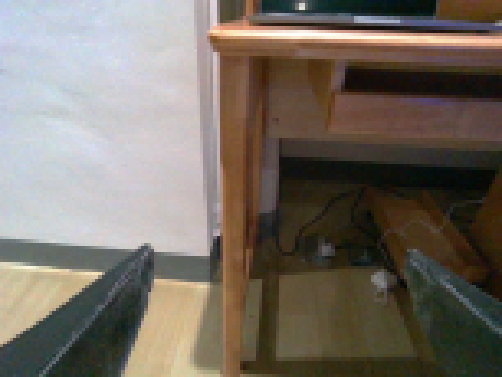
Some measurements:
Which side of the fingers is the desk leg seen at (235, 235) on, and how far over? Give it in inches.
1.3 inches left
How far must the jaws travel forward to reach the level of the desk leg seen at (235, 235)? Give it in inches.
12.4 inches
